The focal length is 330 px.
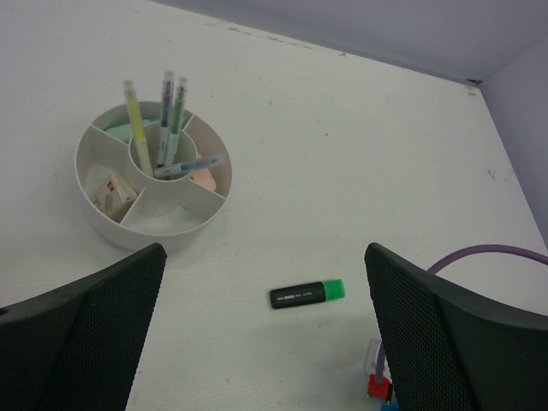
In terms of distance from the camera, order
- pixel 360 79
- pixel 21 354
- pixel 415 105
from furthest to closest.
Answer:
pixel 415 105 > pixel 360 79 > pixel 21 354

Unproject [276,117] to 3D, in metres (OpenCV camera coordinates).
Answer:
(-0.005, -0.145, 0.537)

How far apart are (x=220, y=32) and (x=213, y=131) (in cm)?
28.6

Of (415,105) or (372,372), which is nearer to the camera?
(372,372)

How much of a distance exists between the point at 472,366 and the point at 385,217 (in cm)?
50.5

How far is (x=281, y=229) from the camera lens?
46.6 cm

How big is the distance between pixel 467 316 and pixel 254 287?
1.181 feet

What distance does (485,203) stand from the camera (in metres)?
0.70

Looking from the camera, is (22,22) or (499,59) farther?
(499,59)

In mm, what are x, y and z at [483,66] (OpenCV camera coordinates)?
(525, -364, 849)

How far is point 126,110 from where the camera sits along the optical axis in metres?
0.34

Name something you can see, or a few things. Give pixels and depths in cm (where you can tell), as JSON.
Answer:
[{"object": "purple cable", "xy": [488, 249]}, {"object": "round white cup", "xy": [101, 225], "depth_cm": 30.5}, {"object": "red connector", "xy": [377, 388], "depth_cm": 34.0}]

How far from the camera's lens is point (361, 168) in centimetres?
57.8

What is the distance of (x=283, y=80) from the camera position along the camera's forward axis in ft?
1.89

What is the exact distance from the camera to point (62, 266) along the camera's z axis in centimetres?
34.1

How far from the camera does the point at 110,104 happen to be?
42.6 centimetres

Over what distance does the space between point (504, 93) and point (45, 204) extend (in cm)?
102.5

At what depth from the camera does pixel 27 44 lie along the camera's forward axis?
41.0 centimetres
